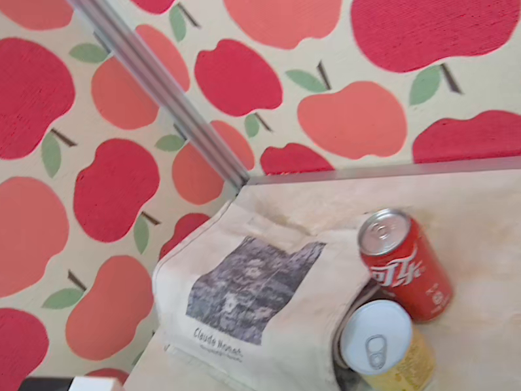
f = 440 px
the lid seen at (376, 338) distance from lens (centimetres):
43.4
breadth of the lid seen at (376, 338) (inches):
2.6
